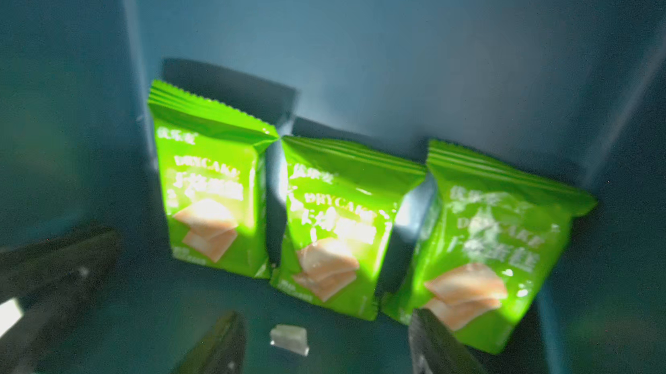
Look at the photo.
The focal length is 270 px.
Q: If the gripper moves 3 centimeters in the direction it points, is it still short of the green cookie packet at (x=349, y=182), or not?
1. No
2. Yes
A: 1.
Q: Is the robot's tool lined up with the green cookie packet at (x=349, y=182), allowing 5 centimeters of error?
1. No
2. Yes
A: 2.
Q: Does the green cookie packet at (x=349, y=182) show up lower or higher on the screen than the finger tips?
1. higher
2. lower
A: 1.
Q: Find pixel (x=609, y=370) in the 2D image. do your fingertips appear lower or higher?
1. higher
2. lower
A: 1.
